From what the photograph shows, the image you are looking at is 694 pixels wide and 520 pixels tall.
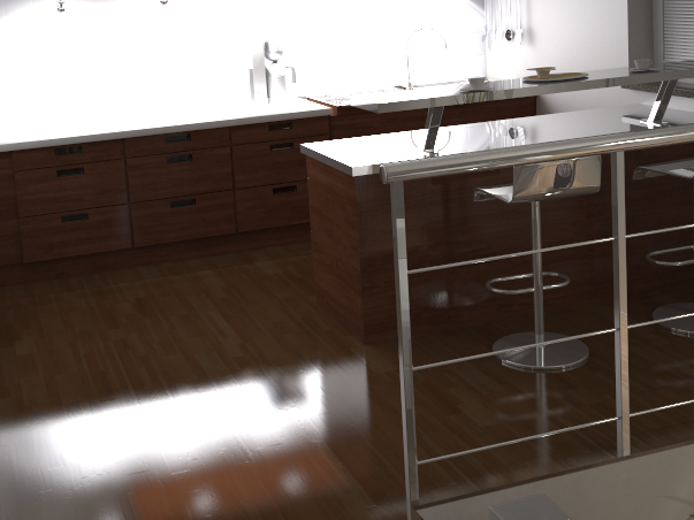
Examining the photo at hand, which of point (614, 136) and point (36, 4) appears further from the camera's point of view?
point (36, 4)

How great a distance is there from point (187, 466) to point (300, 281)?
78.6 inches

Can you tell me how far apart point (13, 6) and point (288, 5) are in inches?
67.8

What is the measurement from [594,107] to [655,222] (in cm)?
121

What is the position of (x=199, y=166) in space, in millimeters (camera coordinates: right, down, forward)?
(-846, -536, 5741)

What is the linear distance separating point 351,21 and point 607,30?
1700mm

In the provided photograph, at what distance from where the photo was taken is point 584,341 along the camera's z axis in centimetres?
442

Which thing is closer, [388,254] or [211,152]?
[388,254]

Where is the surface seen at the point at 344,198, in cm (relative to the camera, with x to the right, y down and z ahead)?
(-1, -27, 443)

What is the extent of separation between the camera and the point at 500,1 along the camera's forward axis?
6.54 m

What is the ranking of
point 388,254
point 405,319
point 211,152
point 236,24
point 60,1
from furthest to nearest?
point 236,24 > point 211,152 > point 60,1 > point 388,254 > point 405,319

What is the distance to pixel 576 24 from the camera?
19.3ft

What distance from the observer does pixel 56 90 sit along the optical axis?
5.94 metres

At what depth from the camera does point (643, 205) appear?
4841 mm

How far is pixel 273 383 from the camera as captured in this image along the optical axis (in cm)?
413

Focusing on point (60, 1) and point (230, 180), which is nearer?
point (60, 1)

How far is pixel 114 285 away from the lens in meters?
5.46

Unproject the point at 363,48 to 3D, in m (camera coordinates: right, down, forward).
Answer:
(0.11, -1.40, 6.59)

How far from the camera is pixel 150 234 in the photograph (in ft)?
18.8

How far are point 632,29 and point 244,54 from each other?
2.29 m

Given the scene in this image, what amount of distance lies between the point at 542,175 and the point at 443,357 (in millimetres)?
903

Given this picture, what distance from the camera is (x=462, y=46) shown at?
22.5 ft

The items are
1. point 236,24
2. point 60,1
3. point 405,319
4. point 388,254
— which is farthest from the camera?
point 236,24
